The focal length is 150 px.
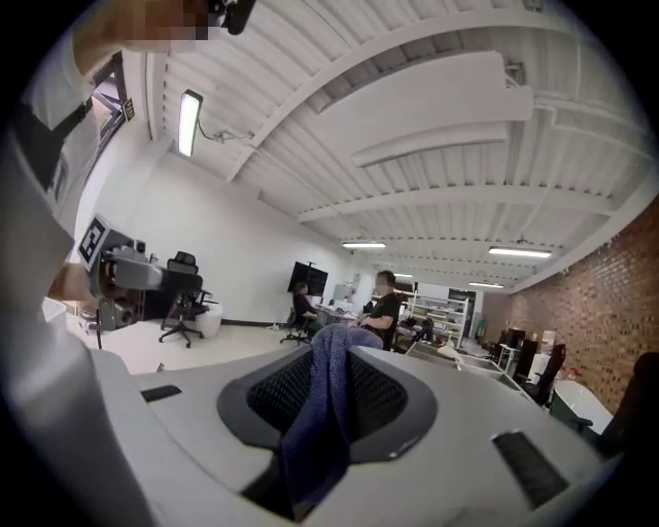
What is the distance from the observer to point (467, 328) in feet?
17.474

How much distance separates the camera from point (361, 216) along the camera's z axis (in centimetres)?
313.6

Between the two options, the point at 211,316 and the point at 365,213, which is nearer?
the point at 211,316

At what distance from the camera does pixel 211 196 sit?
2331mm

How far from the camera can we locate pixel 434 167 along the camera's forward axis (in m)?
1.471

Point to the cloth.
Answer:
(321, 412)

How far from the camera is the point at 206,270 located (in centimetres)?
240.4

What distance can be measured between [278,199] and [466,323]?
8.515 metres

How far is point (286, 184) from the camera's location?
8.693 feet

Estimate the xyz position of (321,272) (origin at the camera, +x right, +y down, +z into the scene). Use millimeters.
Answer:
(-273, 202, 4312)

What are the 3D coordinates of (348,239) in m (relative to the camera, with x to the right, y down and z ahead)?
(0.510, -0.774, 4.599)

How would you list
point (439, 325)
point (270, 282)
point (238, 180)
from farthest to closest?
point (439, 325) → point (270, 282) → point (238, 180)

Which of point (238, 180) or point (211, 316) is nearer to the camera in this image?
point (211, 316)

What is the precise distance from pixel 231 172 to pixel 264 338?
10.355 ft

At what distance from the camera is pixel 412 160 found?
1.499m

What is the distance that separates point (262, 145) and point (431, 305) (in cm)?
701.0

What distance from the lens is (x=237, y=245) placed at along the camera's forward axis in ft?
9.179

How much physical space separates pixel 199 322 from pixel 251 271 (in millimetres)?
1427
